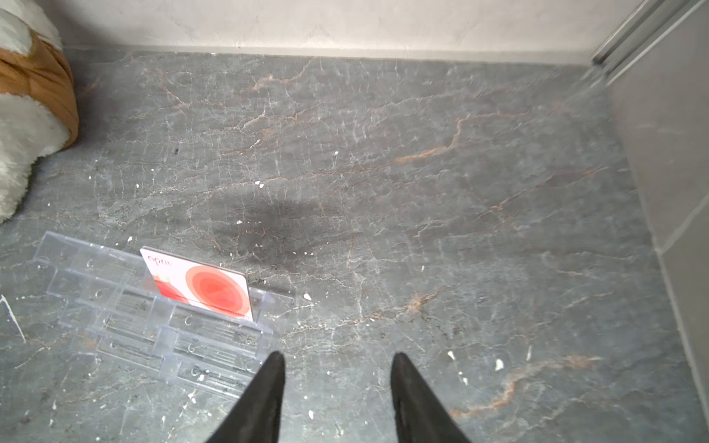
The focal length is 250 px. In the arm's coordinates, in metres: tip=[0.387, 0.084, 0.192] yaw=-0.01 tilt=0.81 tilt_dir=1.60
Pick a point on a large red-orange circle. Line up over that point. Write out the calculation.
Large red-orange circle: pixel (215, 289)
Spot straight below the gripper: (343, 333)
Error right in the image ≈ -0.095 m
Error up in the image ≈ 0.035 m
Image right, in the arm's axes = (cos(yaw), sin(yaw)) = (cos(-0.01), sin(-0.01)) = (1.000, -0.010)
Image up, in the arm's axes = (-sin(yaw), cos(yaw)) = (0.010, 1.000)
Move = error right * image right + error up * image up = -0.095 * (1.000, -0.010) + 0.035 * (0.010, 1.000) = (-0.095, 0.036) m
Target = tip + move = (0.387, 0.084) + (-0.095, 0.036) = (0.292, 0.120) m
Distance to move = sqrt((-0.095)^2 + 0.036^2) = 0.102 m
Already lined up (within 0.02 m)? 0.102 >= 0.02, so no
